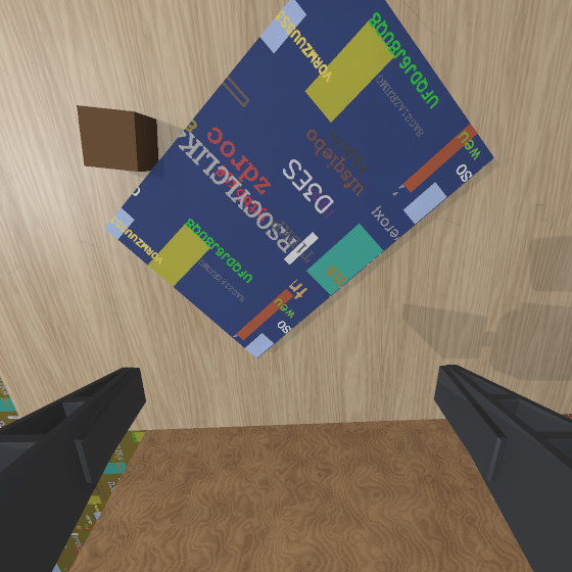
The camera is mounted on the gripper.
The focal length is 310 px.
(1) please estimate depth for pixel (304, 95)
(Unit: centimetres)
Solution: 21.3
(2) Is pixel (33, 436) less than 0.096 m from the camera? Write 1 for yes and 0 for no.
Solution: 1
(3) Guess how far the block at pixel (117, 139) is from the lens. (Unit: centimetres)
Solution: 21.0
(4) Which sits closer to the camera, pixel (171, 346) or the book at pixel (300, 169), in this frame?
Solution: book at pixel (300, 169)
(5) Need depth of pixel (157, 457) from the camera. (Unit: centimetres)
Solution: 58.0
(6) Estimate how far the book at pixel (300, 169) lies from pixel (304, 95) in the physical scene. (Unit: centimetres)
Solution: 4.7
